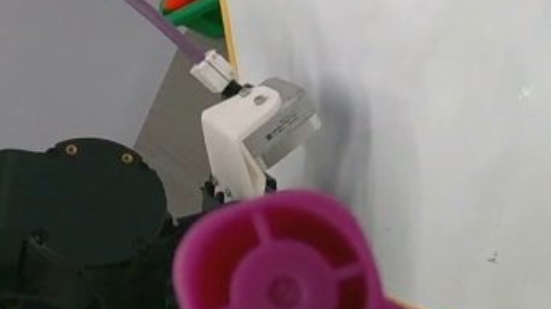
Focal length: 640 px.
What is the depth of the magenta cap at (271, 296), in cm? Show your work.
Physical size ≈ 2.0 cm
Opposite edges: (180, 308), (379, 282)
Size in pixels = √((379 - 180)² + (308 - 282)²) = 201 px
Depth = focal length · physical size / size in pixels = 640 · 2.0 / 201 = 6.4 cm
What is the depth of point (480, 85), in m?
0.279
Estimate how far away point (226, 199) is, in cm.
36.4
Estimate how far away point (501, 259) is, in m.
0.298
